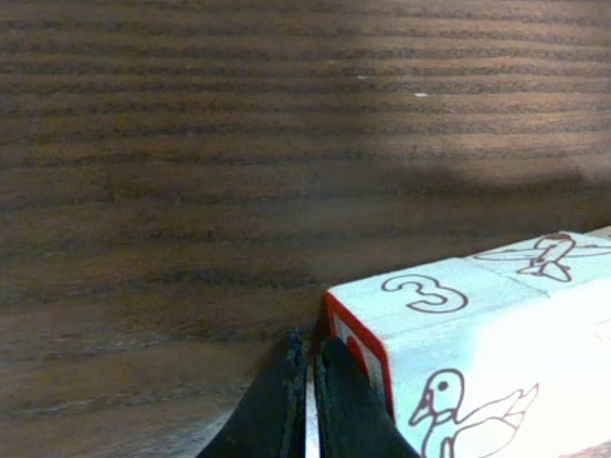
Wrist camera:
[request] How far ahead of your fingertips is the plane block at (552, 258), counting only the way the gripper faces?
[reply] approx. 1.2 cm
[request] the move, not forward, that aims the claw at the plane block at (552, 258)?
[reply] right 5.0 cm and up 1.6 cm
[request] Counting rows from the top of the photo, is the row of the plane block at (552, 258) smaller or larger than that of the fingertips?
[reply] smaller
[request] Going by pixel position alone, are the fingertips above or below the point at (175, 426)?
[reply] above
